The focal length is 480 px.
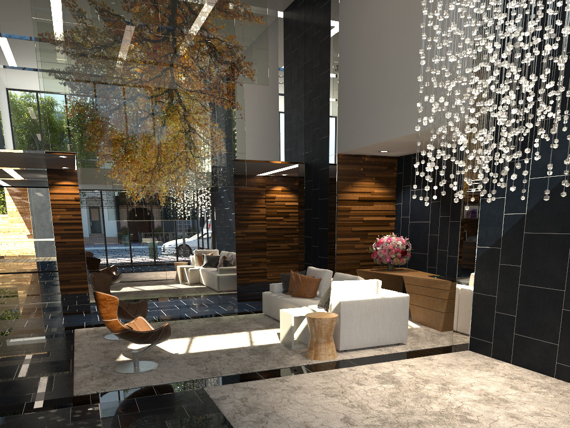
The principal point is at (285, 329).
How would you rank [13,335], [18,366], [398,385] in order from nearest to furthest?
[398,385] < [18,366] < [13,335]

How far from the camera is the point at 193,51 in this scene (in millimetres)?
7775

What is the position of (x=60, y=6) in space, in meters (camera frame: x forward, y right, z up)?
(6.96, -3.26, 4.68)

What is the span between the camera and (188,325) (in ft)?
25.3

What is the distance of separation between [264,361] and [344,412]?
172 centimetres

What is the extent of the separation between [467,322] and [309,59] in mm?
6293

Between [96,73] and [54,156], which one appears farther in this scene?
[54,156]

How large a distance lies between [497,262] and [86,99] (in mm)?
6374

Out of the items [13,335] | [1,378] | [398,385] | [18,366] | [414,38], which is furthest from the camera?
[13,335]

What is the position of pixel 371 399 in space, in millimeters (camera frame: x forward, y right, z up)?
(4444, 801, -646)

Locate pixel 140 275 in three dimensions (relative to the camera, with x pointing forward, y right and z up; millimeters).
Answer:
(9030, -2717, 1012)

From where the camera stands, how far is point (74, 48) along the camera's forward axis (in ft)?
23.4

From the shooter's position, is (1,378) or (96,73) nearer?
(1,378)

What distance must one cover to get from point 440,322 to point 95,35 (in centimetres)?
672

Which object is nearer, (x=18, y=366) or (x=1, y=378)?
(x=1, y=378)

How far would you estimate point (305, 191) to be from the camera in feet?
32.7

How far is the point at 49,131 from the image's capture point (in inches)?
284

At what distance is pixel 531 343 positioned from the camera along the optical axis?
5212mm

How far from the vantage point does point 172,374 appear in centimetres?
520

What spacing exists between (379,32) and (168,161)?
3.81 meters

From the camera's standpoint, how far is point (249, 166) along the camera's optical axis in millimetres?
10579

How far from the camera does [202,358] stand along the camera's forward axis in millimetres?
5811

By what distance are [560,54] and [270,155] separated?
580 centimetres
